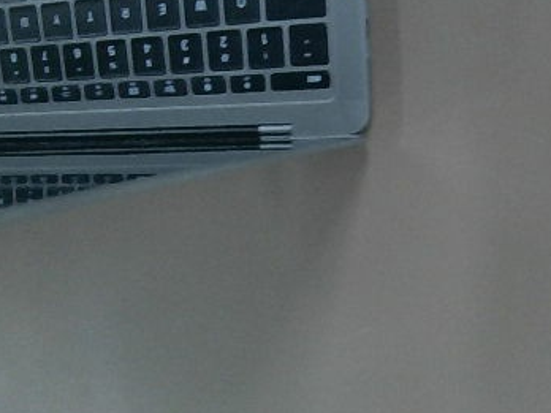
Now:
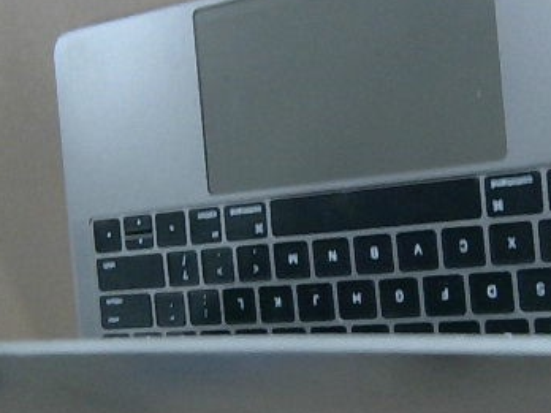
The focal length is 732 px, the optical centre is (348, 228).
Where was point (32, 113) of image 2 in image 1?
out of view
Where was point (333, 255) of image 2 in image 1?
out of view
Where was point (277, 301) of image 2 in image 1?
out of view
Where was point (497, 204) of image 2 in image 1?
out of view
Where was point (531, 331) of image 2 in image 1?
[180, 2]
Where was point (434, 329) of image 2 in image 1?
[105, 5]
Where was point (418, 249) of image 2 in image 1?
out of view
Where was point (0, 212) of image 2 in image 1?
out of view
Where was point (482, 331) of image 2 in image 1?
[142, 4]
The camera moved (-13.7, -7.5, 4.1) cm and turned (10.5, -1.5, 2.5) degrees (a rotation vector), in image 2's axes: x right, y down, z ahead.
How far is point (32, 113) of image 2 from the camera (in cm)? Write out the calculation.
Same point in image 1: out of view, so can't triangulate
Estimated depth ≈ 38.4 cm
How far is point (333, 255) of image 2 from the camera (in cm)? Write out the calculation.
Same point in image 1: out of view, so can't triangulate
Estimated depth ≈ 31.3 cm
